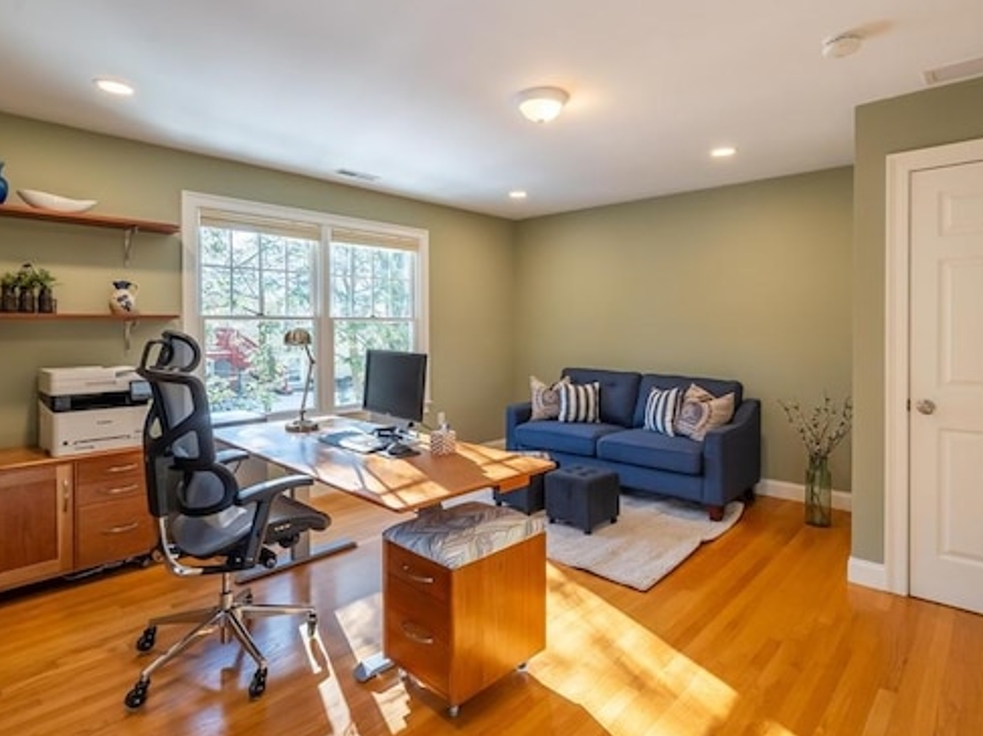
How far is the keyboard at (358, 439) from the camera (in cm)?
282.5
